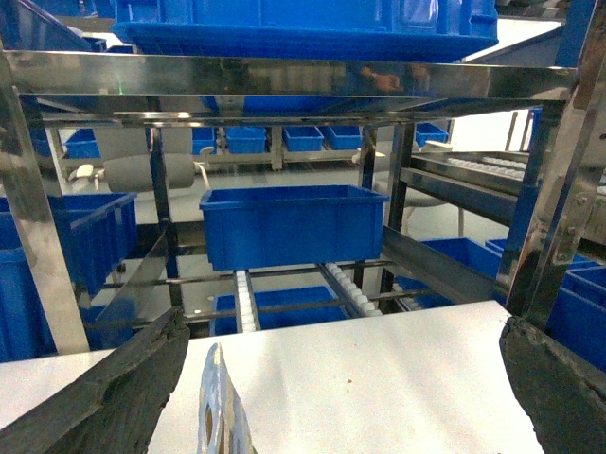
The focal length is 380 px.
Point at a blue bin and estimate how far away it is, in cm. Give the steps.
Position in the image: (258, 227)
Endpoints: (206, 230), (382, 222)
Size in pixels = sqrt((382 - 206)**2 + (230 - 222)**2) = 176 px
Actual size ~ 42.6 cm
Depth = focal length * actual size / size in pixels = 380 * 42.6 / 176 = 92.0 cm
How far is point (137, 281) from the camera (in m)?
0.806
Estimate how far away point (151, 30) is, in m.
0.349
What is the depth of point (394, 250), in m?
1.053
